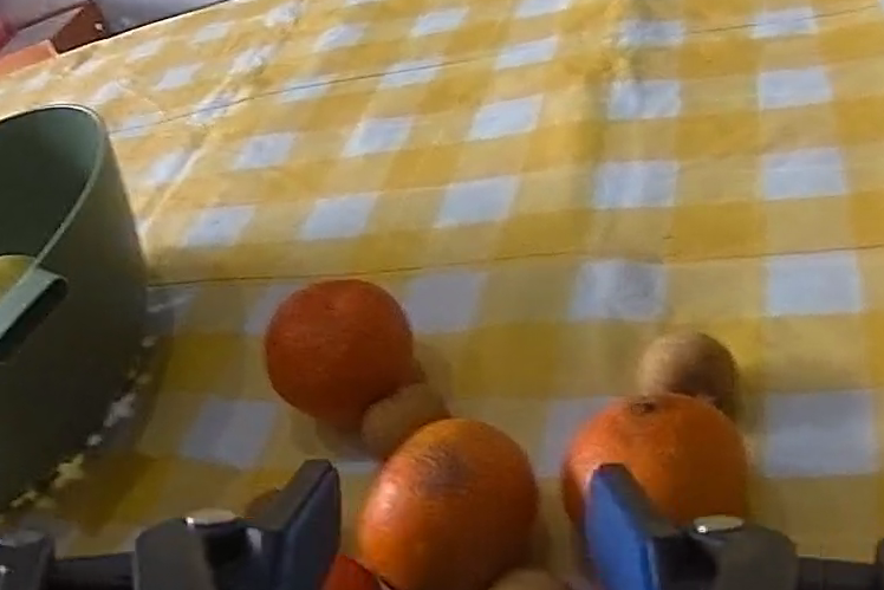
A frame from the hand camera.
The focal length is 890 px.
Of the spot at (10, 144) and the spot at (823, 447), the spot at (823, 447) is lower.
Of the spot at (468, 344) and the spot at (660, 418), the spot at (660, 418) is higher.
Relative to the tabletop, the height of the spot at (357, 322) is 0.032 m.
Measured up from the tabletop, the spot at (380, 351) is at 0.026 m.
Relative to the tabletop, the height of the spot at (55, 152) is 0.061 m.
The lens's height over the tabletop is 0.194 m.
